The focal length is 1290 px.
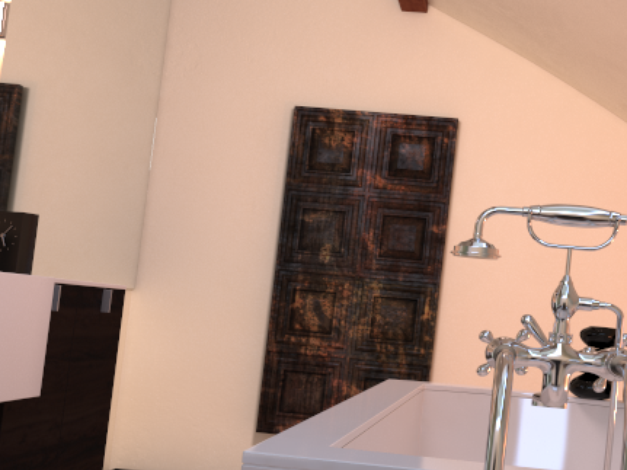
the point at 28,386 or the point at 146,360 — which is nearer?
the point at 28,386

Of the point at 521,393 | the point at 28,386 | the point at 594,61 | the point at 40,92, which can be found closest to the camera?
the point at 28,386

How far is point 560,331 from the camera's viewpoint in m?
1.79

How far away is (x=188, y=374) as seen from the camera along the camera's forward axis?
511 cm

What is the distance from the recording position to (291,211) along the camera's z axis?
5034 millimetres

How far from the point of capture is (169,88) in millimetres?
5217

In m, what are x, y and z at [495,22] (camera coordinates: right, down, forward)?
(0.67, -0.78, 4.74)

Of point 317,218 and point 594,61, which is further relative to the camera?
point 317,218

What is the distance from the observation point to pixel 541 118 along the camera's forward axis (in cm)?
499

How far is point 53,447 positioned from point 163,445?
6.03 ft

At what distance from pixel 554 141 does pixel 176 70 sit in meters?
1.53

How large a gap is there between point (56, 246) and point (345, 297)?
1.24m

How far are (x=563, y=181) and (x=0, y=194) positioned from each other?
7.32 feet

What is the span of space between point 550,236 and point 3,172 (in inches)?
85.7

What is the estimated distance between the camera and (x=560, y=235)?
494 centimetres

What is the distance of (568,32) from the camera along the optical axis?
424 centimetres

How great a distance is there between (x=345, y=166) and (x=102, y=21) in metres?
1.12

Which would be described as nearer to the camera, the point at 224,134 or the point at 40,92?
the point at 40,92

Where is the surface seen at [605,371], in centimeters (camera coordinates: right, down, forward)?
(41, 19, 177)

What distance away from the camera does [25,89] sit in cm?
383

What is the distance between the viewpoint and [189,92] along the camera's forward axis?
520 centimetres

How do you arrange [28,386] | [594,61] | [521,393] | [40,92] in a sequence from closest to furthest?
[28,386] < [521,393] < [40,92] < [594,61]

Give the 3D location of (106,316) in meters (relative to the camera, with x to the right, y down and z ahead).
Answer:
(-0.57, 0.23, 3.61)
